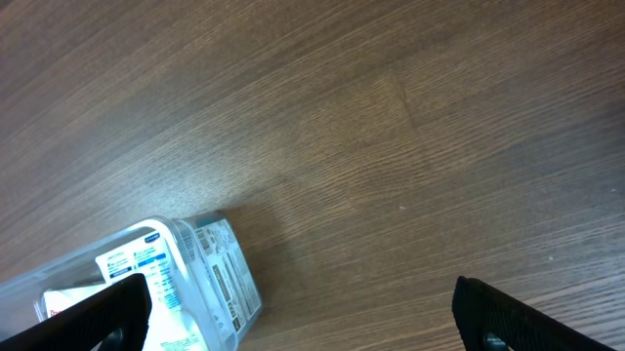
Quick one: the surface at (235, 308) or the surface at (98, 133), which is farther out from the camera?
surface at (98, 133)
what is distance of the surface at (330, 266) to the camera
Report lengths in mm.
293
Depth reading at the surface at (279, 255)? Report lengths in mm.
304
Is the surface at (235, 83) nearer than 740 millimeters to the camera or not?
yes
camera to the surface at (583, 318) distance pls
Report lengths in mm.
247
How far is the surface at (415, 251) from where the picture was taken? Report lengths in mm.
274
